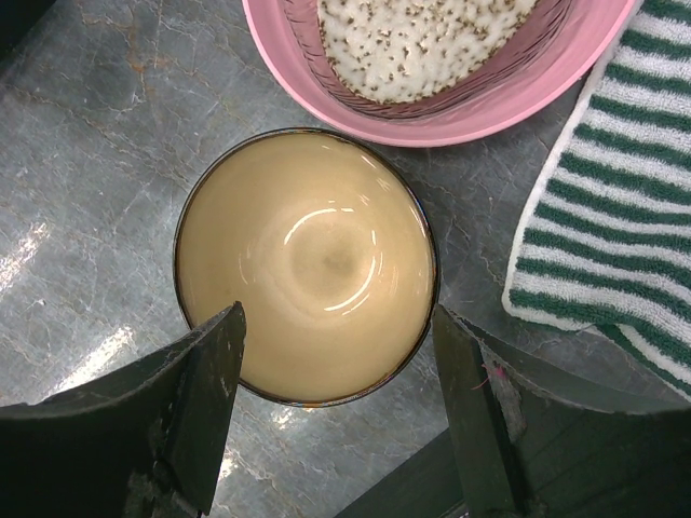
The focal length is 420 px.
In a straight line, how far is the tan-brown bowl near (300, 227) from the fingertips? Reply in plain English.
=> Something like 109 millimeters.
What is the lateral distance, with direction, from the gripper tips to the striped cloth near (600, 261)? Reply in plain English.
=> Approximately 125 millimeters right.
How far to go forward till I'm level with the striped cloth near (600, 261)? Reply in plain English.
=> About 47 millimeters, forward only.
